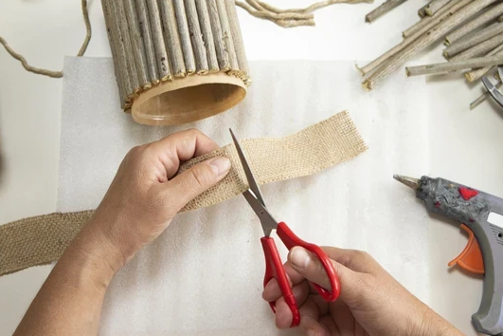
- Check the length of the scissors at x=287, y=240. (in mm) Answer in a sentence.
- The object referred to as the scissors at x=287, y=240 is roughly 151 millimeters long.
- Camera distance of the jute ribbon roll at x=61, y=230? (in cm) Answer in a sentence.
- The camera sees the jute ribbon roll at x=61, y=230 at a depth of 76.0 centimeters.
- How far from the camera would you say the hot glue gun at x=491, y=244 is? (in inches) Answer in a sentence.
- The camera sees the hot glue gun at x=491, y=244 at a depth of 28.2 inches.
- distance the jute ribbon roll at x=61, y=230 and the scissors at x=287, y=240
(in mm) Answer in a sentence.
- The Euclidean distance from the jute ribbon roll at x=61, y=230 to the scissors at x=287, y=240 measures 211 millimeters.
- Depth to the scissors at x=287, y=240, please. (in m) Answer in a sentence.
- In this image, the depth of the scissors at x=287, y=240 is roughly 0.674 meters.
